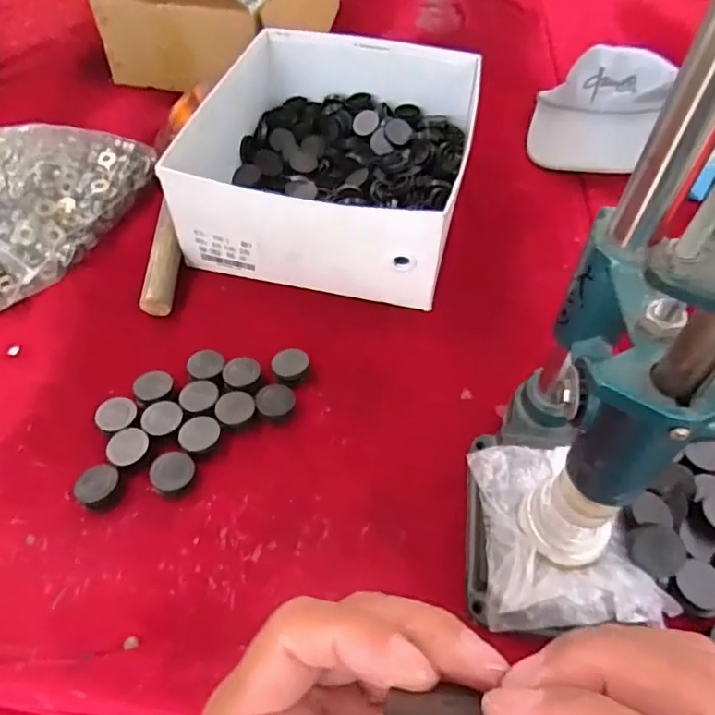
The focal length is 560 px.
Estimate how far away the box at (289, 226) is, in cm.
61.8
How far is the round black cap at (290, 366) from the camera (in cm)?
49.8
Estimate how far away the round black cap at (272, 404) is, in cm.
47.9
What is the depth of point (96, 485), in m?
0.421
